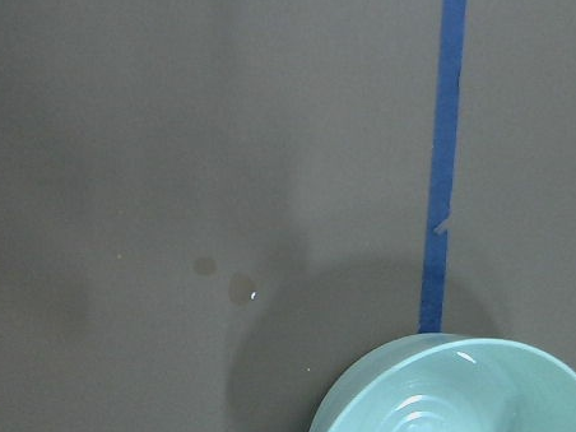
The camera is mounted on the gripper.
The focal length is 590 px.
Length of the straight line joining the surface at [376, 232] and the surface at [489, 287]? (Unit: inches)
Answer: 2.2 inches
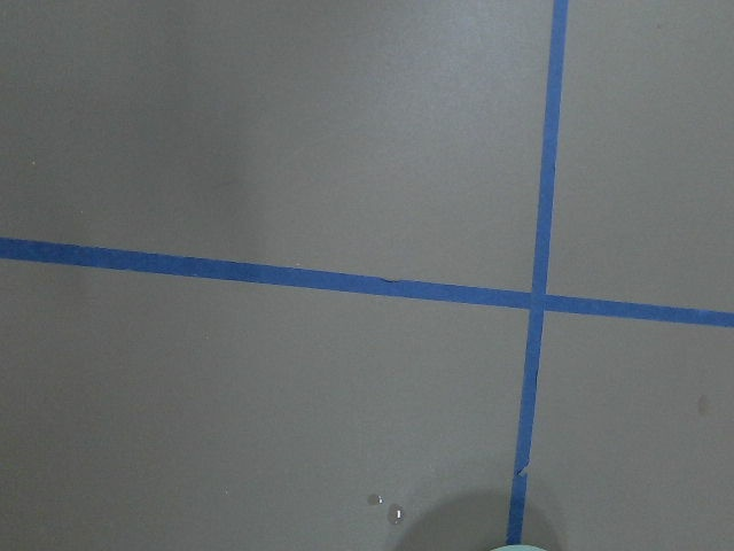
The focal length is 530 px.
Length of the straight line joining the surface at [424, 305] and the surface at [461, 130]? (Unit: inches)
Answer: 4.1 inches
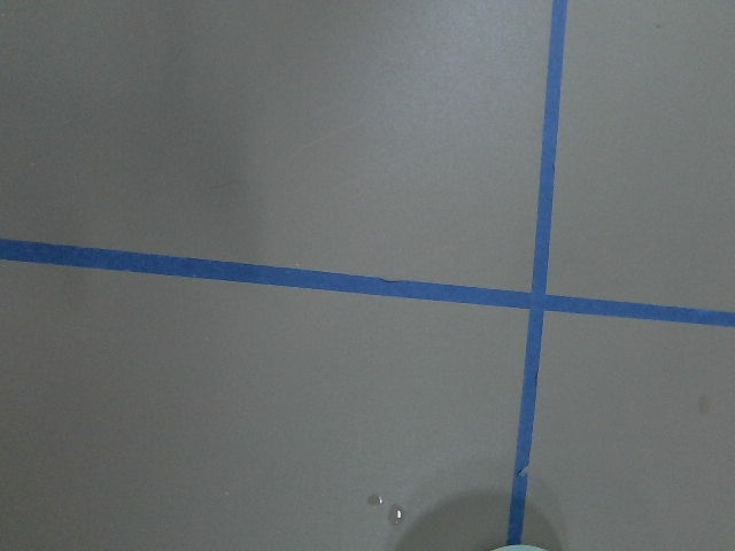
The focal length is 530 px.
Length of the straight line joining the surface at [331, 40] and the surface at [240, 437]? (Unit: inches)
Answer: 8.7 inches
